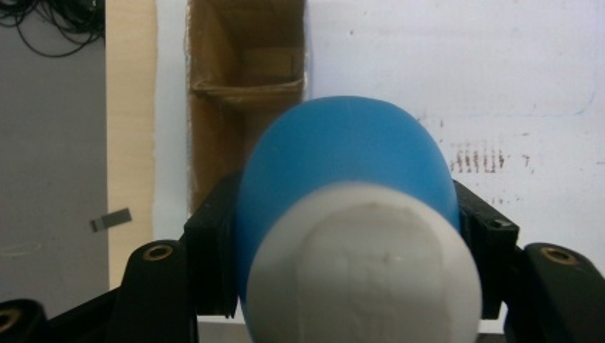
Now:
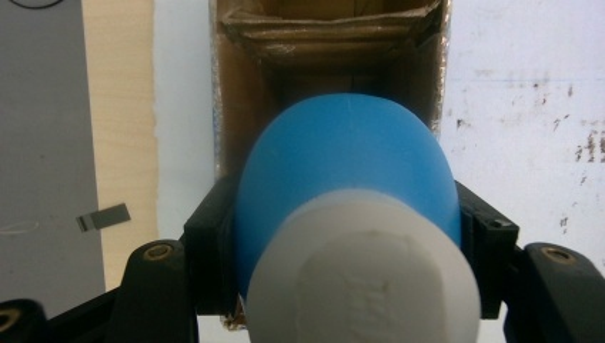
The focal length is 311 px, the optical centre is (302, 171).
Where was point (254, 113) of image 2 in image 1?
[216, 138]
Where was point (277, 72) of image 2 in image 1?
[237, 112]
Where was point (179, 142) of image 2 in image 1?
[170, 161]
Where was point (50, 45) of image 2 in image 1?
[64, 86]
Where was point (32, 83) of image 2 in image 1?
[45, 119]
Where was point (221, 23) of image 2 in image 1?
[192, 89]
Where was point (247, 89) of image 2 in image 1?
[210, 123]
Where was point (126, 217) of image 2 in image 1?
[128, 218]
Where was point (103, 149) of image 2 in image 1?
[114, 167]
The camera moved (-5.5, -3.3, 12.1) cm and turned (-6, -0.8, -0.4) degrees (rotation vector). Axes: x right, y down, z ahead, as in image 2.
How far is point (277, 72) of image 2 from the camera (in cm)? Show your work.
In image 1: (237, 112)
Lens distortion: small
Without the rotation = (237, 112) rotated by (6, 0.8, 0.4) degrees = (240, 77)
Shift in x = 240 - 277 = -37 px
Pixels from centre = 240 - 302 = -62 px
Depth = (focal length · move right - pixels from centre · move ahead) / shift = (311 · (-5.5) - (-62) · 12.1) / (-37) = (-1710.5 - (-750.2)) / (-37) = -960.3 / (-37) = 26.0 cm
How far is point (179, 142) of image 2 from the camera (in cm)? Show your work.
In image 1: (170, 161)
Lens distortion: small
Without the rotation = (170, 161) rotated by (6, 0.8, 0.4) degrees = (174, 127)
Shift in y = 127 - 142 = -15 px
Pixels from centre = 127 - 171 = -44 px
Depth = (focal length · move down - pixels from centre · move ahead) / shift = (311 · (-3.3) - (-44) · 12.1) / (-15) = (-1026.3 - (-532.4)) / (-15) = -493.9 / (-15) = 32.9 cm
